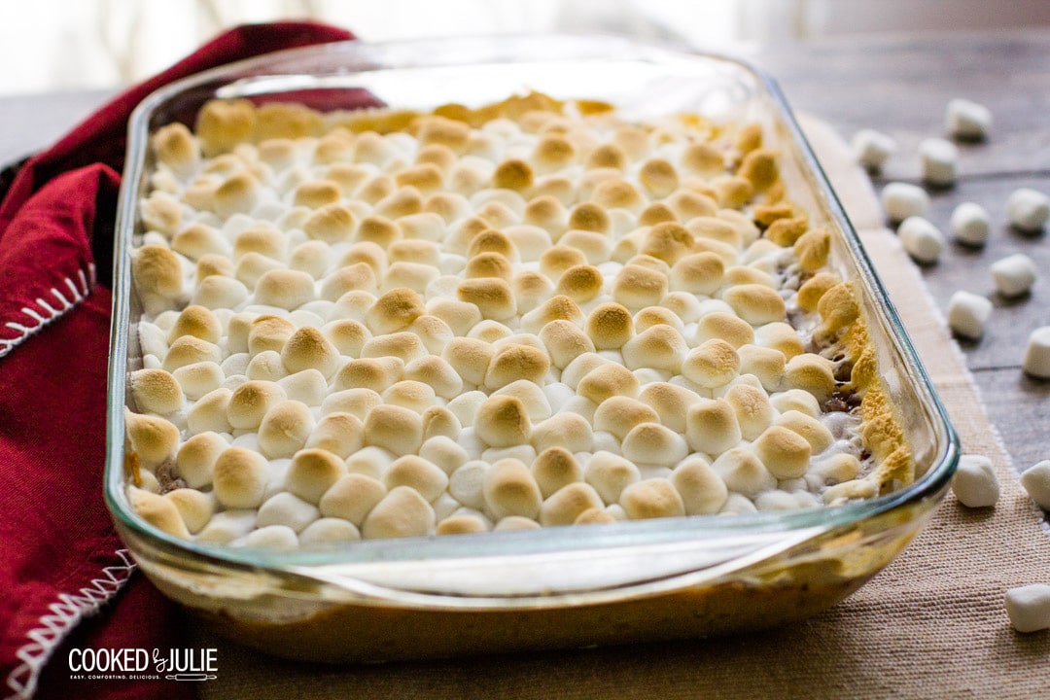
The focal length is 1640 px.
Would you mind estimating how wide the glass baking dish is, in cm? A rough figure will do. Answer in a sentence.
Answer: The glass baking dish is roughly 23 cm across.
Let me know the depth of the glass baking dish. (Unit: cm) A rough figure will do. Answer in a sentence.
Answer: In camera coordinates, the glass baking dish has a depth of 43 cm.
So how far away from us is the toasted marshmallow located at (399, 515) in this picture, in cm? A rough figure will do. Answer in a sentence.
Answer: Looking through the camera, the toasted marshmallow located at (399, 515) is about 47 cm away.
How much does the golden brown marshmallow located at (656, 350) measure along its longest side, in cm? A rough figure will do. Answer in a sentence.
Answer: In the real world, the longest dimension of the golden brown marshmallow located at (656, 350) is about 2 cm.
In the actual world, the golden brown marshmallow located at (656, 350) is how far from the glass baking dish located at (546, 558), in cm? A rough figure will do. Answer in a sentence.
Answer: From the golden brown marshmallow located at (656, 350) to the glass baking dish located at (546, 558) it is 12 cm.
